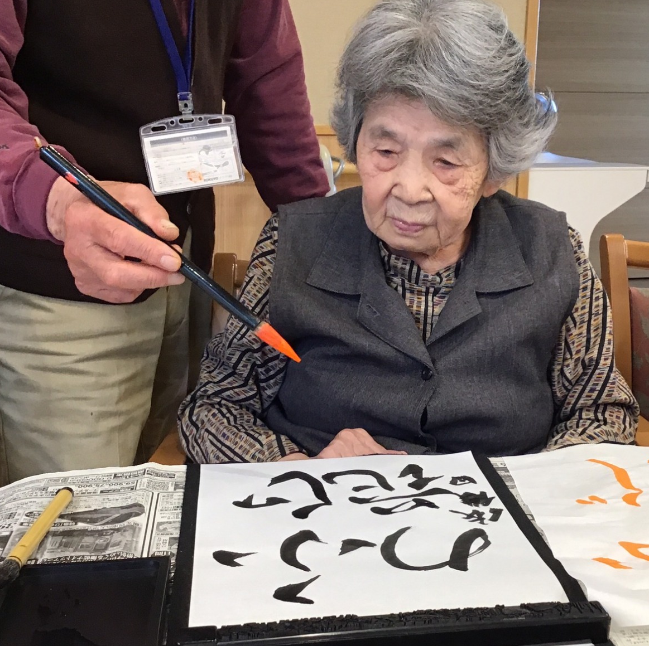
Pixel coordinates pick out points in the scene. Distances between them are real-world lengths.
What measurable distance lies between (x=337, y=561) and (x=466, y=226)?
715 mm

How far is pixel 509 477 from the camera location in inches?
34.7

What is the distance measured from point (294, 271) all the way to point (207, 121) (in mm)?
282

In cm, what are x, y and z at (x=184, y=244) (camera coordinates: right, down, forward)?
(-26, -14, 136)

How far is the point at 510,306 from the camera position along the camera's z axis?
47.6 inches

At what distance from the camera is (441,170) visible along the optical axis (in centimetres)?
116

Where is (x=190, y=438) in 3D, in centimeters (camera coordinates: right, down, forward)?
(-22, 19, 121)

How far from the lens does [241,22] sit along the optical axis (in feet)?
4.50

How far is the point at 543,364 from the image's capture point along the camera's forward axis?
1248mm

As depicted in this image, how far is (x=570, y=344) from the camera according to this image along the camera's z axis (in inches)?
49.6

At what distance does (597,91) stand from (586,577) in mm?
5116

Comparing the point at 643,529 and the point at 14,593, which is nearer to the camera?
the point at 14,593

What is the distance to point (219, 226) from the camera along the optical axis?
2379mm

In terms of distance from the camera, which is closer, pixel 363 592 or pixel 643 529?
pixel 363 592

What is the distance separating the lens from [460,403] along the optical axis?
1.16 meters

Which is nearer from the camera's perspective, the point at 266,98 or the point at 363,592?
the point at 363,592

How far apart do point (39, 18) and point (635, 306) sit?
1.26 metres

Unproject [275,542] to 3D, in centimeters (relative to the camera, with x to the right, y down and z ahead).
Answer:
(-5, 22, 73)

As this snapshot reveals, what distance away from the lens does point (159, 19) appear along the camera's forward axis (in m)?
1.11

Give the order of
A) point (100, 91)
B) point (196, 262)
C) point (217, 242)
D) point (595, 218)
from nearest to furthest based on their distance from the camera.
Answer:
point (100, 91)
point (196, 262)
point (217, 242)
point (595, 218)

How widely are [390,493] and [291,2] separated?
221 cm

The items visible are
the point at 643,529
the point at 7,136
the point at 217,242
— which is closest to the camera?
the point at 643,529

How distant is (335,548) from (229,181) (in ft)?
2.17
